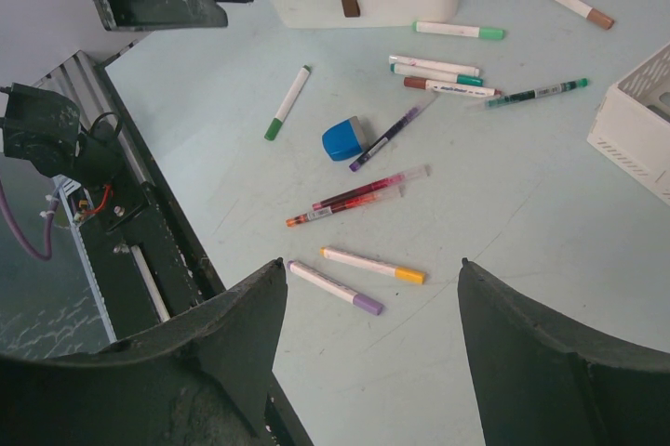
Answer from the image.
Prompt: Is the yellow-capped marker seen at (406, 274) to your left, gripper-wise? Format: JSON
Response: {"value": false}

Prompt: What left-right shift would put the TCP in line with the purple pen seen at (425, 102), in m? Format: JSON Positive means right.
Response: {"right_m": 0.066}

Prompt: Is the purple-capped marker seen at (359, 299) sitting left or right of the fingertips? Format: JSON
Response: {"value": "left"}

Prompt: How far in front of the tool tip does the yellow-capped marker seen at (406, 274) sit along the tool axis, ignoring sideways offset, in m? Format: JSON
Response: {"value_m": 0.143}

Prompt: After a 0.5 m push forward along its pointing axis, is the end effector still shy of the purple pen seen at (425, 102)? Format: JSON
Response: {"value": false}

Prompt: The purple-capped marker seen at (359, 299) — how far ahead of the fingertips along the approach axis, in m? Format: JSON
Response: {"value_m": 0.124}

